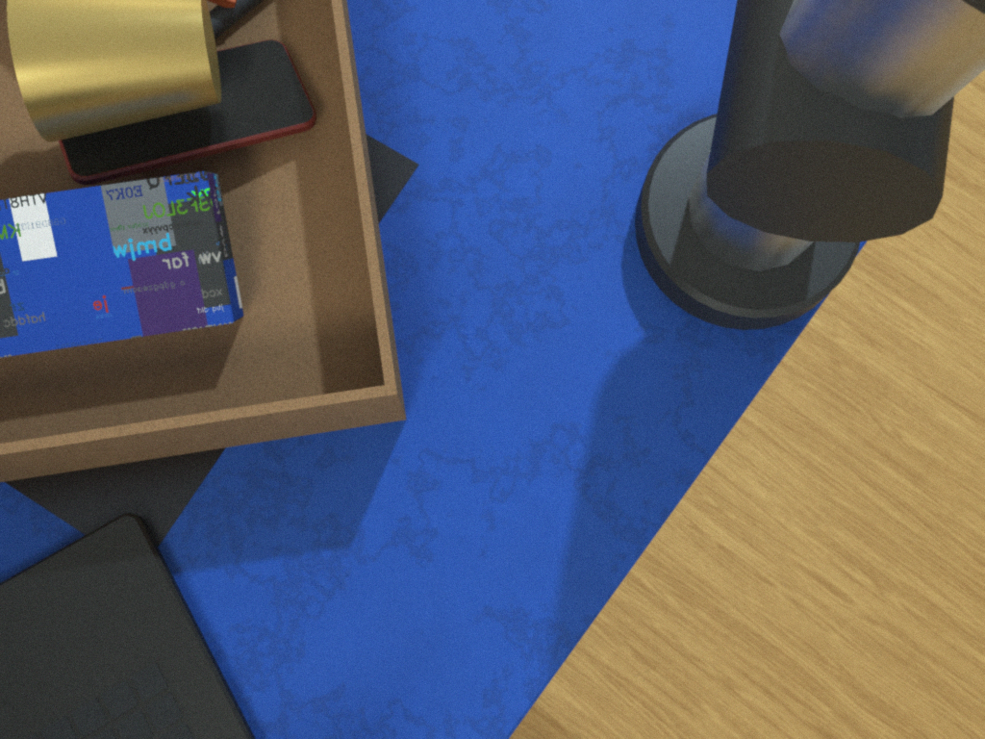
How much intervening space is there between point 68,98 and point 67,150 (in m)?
0.06

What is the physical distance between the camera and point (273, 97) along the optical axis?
2.194 ft

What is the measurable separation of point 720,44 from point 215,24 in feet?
1.13

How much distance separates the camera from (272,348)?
25.47 inches

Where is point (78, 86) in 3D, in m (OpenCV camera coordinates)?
(-0.231, -0.158, 0.569)

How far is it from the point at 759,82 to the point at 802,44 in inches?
1.11

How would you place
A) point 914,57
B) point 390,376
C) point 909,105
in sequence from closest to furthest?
point 914,57, point 909,105, point 390,376

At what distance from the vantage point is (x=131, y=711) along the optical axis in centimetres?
58.5

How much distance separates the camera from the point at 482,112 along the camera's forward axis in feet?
2.27

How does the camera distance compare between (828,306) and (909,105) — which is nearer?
(909,105)

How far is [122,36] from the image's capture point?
22.35 inches

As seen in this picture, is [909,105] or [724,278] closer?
[909,105]

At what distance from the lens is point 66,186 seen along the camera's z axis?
671mm

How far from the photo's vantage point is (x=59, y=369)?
642 millimetres

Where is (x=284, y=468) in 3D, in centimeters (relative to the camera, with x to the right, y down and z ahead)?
(-12.9, 6.1, 63.2)

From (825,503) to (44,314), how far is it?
3.416ft

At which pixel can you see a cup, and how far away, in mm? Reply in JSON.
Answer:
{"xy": [111, 62], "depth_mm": 568}

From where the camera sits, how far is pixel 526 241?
67.0 cm
